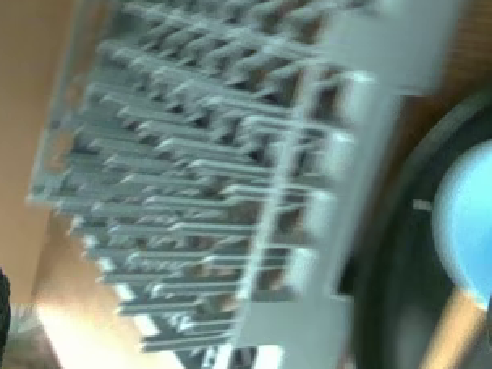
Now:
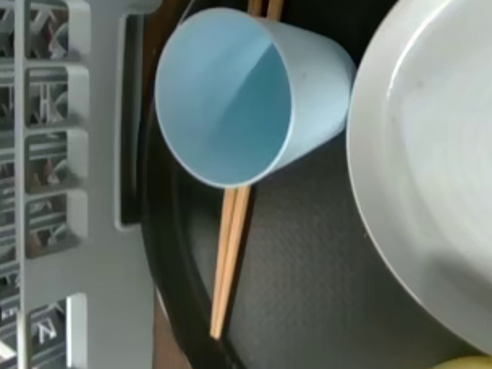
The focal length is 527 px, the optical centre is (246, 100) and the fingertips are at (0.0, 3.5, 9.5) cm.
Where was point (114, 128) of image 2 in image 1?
[351, 199]
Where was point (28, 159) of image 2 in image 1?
[277, 207]
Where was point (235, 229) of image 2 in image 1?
[456, 339]
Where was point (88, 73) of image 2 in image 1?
[355, 143]
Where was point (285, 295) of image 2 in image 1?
out of view
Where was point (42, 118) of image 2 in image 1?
[297, 172]
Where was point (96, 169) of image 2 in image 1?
[330, 234]
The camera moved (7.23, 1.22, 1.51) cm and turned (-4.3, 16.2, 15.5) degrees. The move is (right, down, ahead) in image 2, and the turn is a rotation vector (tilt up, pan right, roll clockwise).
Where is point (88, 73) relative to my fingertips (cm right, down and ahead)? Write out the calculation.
Same point in image 1: (355, 143)
Lens distortion: small
Corrected for the turn = (355, 143) rotated by (4.3, -16.2, -15.5) degrees = (208, 93)
Parallax in x = 208 - 88 = 120 px
Pixels from centre = 208 - 246 = -38 px
Depth = (focal length * move right - pixels from centre * move ahead) / parallax = (527 * 7.23 - (-38) * 1.51) / 120 = (3810.21 - (-57.38)) / 120 = 3867.59 / 120 = 32.2 cm
Right of the camera = (x - centre x) * depth / focal length = (88 - 246) * 32.2 / 527 = -9.7 cm
Down from the camera = (y - centre y) * depth / focal length = (73 - 100) * 32.2 / 527 = -1.6 cm
Offset = (right, down, depth) - fingertips = (-9.7, -1.6, 32.2) - (0.0, 3.5, 9.5) = (-9.7, -5.1, 22.7) cm
Would closing now pinch that exact spot? no
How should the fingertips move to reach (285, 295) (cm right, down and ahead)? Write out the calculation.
Same point in image 1: out of view, so can't triangulate
Estimated depth ≈ 31.7 cm
Right of the camera = (x - centre x) * depth / focal length = (285 - 246) * 31.7 / 527 = 2.3 cm
Down from the camera = (y - centre y) * depth / focal length = (295 - 100) * 31.7 / 527 = 11.7 cm
Offset = (right, down, depth) - fingertips = (2.3, 11.7, 31.7) - (0.0, 3.5, 9.5) = (2.3, 8.2, 22.2) cm
Would closing now pinch that exact spot? no
